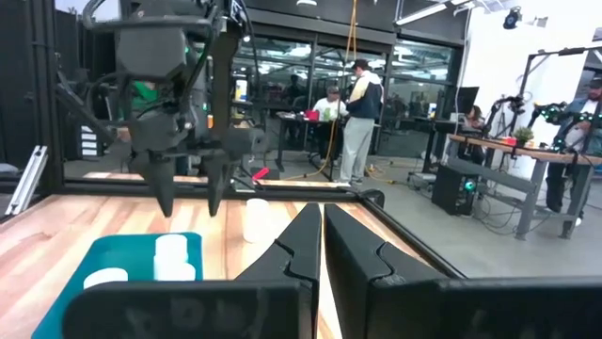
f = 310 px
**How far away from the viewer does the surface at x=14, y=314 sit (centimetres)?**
33.1 centimetres

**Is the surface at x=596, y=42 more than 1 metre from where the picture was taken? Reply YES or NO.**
YES

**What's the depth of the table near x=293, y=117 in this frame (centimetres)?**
364.4 centimetres

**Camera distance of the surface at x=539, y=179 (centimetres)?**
252.8 centimetres

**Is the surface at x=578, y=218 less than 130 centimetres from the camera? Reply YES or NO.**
NO

